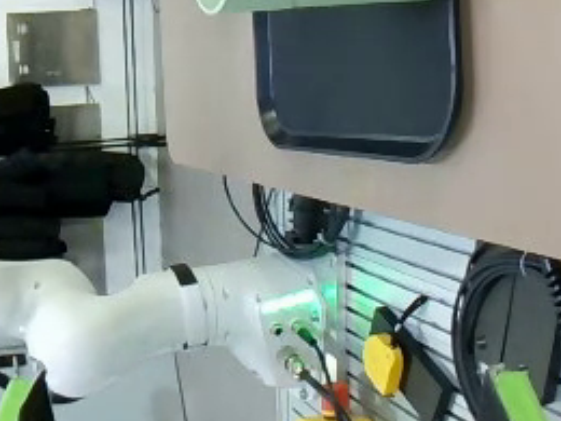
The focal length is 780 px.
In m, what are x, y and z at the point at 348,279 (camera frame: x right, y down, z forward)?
(0.086, 0.088, 0.986)

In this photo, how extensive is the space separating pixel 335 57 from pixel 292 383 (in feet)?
1.680

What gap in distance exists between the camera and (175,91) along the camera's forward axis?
111.8 centimetres

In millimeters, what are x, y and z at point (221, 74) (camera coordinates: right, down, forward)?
(-71, -164, 932)

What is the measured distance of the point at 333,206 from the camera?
0.987 meters

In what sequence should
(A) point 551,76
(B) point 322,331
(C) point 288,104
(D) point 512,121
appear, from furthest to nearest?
1. (B) point 322,331
2. (C) point 288,104
3. (D) point 512,121
4. (A) point 551,76

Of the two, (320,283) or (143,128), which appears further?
(143,128)

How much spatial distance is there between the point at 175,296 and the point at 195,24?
0.359 metres

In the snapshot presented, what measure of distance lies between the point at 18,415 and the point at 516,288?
59.3cm

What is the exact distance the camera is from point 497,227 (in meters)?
0.484

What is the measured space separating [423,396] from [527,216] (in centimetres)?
42.0

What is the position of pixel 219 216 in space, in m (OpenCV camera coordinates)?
(-0.286, 0.031, 3.644)

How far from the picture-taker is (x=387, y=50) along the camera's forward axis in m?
0.581

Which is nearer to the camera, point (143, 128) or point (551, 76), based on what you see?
point (551, 76)

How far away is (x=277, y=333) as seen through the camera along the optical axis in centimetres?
100.9

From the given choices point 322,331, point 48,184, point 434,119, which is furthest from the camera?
point 48,184

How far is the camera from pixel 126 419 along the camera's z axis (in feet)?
15.043

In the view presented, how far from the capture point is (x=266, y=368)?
3.390 ft

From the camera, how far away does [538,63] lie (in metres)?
0.433

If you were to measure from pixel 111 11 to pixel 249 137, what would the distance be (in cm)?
357.2

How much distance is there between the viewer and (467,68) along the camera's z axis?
49.5 centimetres

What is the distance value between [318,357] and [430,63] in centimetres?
54.1

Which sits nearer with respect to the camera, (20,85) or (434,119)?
(434,119)
